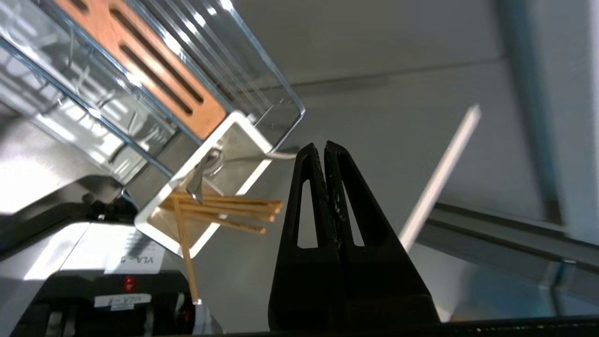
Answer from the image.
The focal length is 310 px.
estimated depth of point (128, 256) (cm): 60
farther item, point (561, 288) vs the cup seen at (252, 173): point (561, 288)
farther from lens, the chopsticks seen at (224, 210) or point (405, 158): chopsticks seen at (224, 210)
distance camera to point (396, 198) (cm): 27
camera range to point (190, 241) (cm): 34
point (97, 226) depth value (cm): 56
sensor-to-point (117, 239) distance (cm): 58
d(the cup seen at (252, 173), point (396, 198)) (cm): 17
